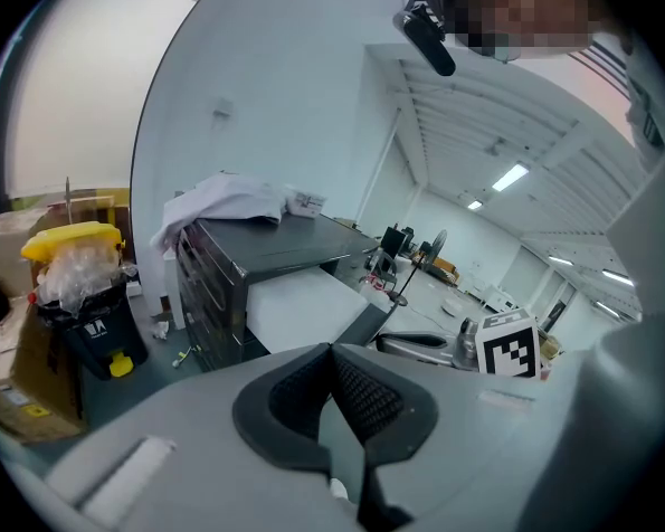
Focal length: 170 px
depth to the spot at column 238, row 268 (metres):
0.197
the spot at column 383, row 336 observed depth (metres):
0.223
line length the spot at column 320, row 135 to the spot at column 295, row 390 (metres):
1.449
